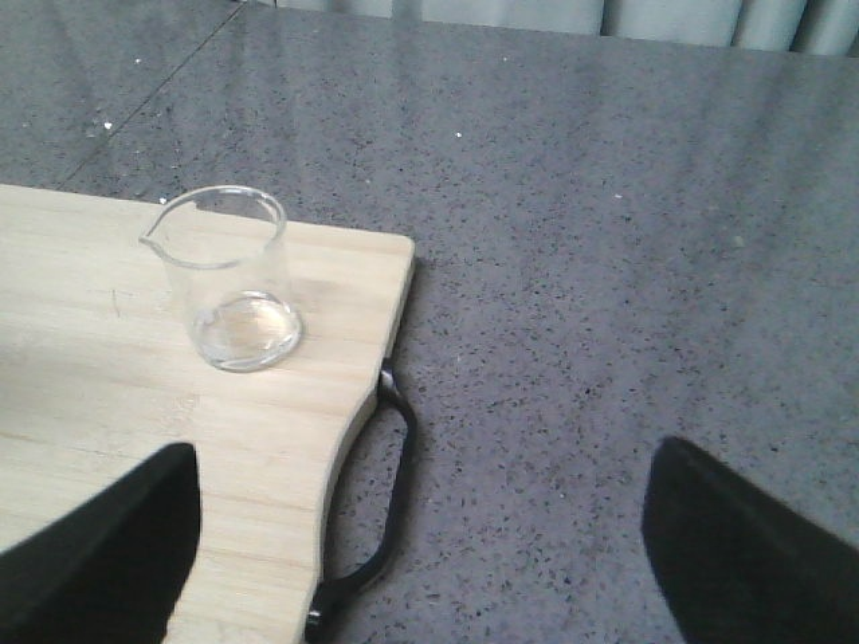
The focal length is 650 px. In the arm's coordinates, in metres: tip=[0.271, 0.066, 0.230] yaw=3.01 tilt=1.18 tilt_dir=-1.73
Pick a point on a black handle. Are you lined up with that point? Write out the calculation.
Black handle: at (332, 593)
Going straight down, the gripper lands: below the image
Offset right in the image ≈ -0.029 m
Offset up in the image ≈ 0.029 m
Image right, in the arm's axes = (cos(yaw), sin(yaw)) = (cos(3.01), sin(3.01)) = (-0.991, 0.131)
Image up, in the arm's axes = (-sin(yaw), cos(yaw)) = (-0.131, -0.991)
Move = offset right × image right + offset up × image up = -0.029 × (-0.991, 0.131) + 0.029 × (-0.131, -0.991) = (0.025, -0.033) m
Target = tip + move = (0.271, 0.066) + (0.025, -0.033) = (0.296, 0.033) m
Length of the move = √(0.025² + (-0.033)²) = 0.041 m
Lined up (within 0.02 m)? 0.041 ≥ 0.02, so no
